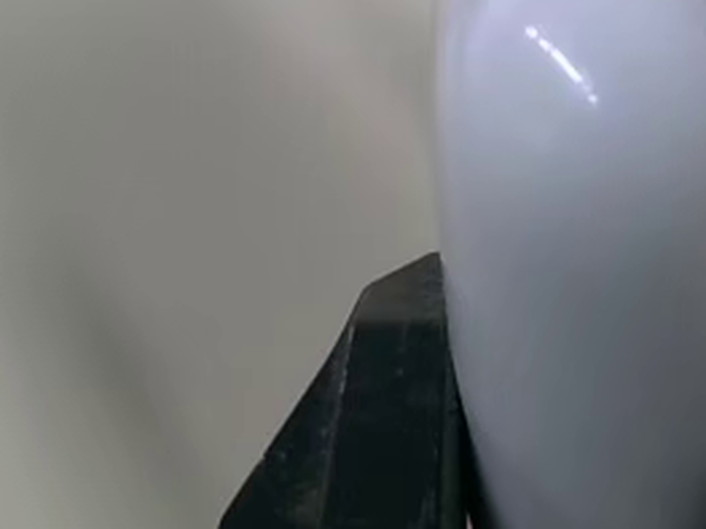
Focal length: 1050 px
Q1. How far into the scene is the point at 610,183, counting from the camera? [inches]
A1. Estimated at 2.3 in.

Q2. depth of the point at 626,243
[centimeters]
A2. 5.9 cm from the camera.

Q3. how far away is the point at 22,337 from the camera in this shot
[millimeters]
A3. It's about 224 mm away.

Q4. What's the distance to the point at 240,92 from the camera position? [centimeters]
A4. Around 25.7 cm.

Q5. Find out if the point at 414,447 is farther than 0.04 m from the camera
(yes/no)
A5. yes

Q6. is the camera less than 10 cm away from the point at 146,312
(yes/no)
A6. no

